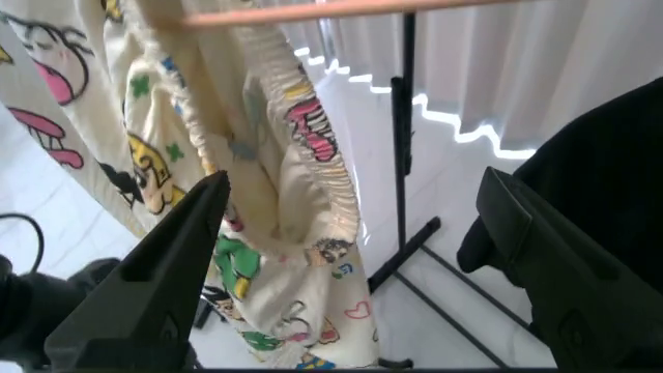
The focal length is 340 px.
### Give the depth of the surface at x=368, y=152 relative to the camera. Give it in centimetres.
157

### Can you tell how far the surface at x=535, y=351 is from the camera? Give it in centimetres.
98

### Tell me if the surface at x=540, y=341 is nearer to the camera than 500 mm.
no

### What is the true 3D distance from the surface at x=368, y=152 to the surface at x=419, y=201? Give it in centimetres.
35

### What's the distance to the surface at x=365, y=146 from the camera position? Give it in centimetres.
160

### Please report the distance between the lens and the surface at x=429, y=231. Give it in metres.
1.26

